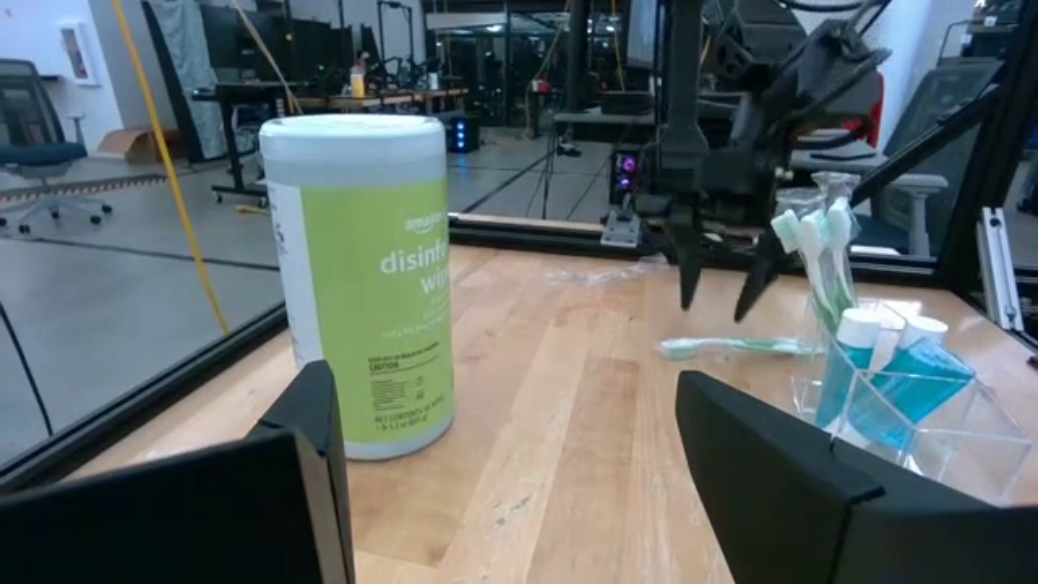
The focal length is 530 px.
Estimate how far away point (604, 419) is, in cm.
39.7
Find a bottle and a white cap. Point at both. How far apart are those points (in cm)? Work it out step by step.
Bottle: at (849, 359), depth ≈ 34.4 cm
White cap: at (860, 322), depth ≈ 33.8 cm
Offset in the image plane ≈ 2.5 cm
Depth offset = 34.4 - 33.8 = 0.6 cm
Straight-line distance = sqrt(offset in the image plane^2 + depth offset^2) = sqrt(2.5^2 + 0.6^2) = 2.6 cm
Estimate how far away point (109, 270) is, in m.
2.948
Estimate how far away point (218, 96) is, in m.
3.836
